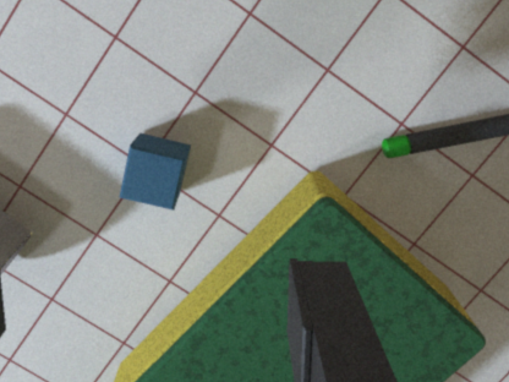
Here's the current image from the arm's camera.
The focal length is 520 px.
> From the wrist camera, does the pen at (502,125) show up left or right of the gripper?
Right.
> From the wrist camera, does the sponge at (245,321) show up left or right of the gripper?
Right.
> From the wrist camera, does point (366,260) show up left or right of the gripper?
Right.
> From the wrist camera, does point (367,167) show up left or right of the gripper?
Right.
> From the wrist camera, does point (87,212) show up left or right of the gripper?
Left.
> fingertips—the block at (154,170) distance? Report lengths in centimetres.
Approx. 5.5 cm.
